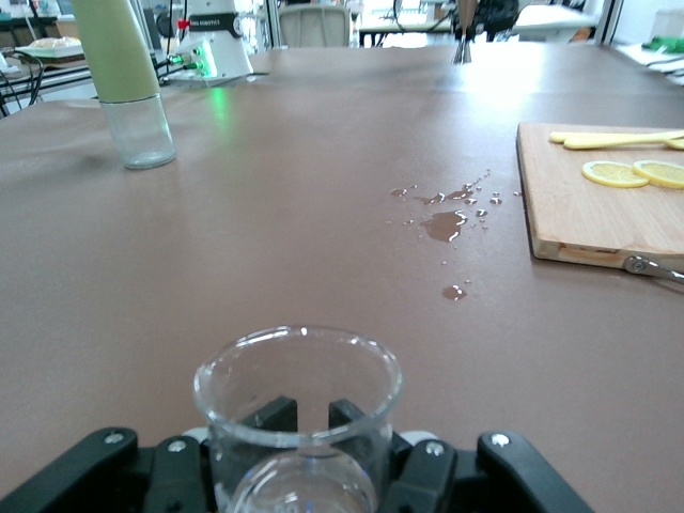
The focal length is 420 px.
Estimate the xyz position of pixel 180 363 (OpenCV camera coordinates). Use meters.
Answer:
(-0.097, 0.062, 0.243)

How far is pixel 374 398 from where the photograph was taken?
0.498 ft

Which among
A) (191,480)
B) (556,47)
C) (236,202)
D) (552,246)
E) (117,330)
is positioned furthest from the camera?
(556,47)

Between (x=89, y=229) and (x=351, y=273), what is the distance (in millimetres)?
266

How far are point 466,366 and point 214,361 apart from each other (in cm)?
14.2

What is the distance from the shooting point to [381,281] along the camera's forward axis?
0.303 meters

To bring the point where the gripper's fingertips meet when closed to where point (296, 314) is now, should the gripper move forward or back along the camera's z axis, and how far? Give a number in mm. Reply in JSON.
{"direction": "forward", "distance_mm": 112}

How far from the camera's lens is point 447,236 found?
1.156ft

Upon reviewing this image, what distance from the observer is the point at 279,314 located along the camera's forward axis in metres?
0.277

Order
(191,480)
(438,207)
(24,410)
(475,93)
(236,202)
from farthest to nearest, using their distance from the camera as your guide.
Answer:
(475,93)
(236,202)
(438,207)
(24,410)
(191,480)

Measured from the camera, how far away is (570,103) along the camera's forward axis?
2.349 ft

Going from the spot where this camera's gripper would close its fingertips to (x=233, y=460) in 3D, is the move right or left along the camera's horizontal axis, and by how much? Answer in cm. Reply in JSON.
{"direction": "left", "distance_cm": 1.8}

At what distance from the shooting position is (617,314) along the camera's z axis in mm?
261

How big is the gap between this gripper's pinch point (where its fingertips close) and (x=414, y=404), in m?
0.068

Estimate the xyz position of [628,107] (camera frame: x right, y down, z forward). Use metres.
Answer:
(0.467, -0.248, 0.673)

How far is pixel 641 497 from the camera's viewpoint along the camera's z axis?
0.169 m

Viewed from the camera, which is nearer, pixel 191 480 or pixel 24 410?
pixel 191 480

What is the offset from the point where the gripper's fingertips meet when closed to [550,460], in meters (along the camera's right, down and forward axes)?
(0.103, 0.031, 0.020)

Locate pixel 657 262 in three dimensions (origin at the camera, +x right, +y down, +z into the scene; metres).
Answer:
(0.220, 0.003, 0.288)

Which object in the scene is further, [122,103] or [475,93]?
[475,93]

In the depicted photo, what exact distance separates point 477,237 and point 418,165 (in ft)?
0.585

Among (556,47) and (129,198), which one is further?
(556,47)

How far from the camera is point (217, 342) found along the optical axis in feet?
0.844

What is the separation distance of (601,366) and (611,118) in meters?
0.557

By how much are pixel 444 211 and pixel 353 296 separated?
0.154 meters

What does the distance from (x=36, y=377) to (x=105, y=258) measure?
133mm

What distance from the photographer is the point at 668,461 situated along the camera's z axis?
18.1 cm
